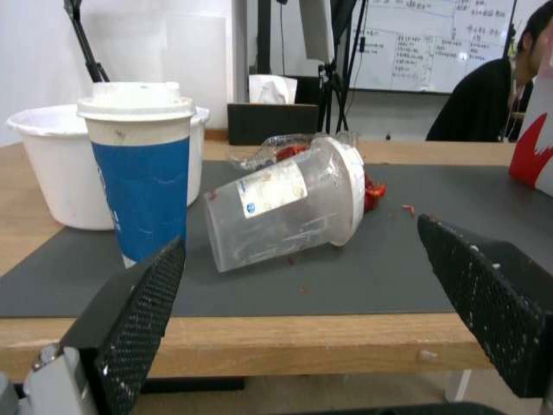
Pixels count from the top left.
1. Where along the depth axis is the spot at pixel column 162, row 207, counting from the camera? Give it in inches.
8.9 in.
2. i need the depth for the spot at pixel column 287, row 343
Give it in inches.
7.8 in.
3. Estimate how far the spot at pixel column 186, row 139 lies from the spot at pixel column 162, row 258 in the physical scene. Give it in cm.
14.5 cm.
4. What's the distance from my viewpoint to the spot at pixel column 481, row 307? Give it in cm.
8.2 cm.
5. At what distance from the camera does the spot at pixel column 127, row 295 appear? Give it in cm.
8.2 cm.
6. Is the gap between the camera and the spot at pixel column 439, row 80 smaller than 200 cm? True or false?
False.
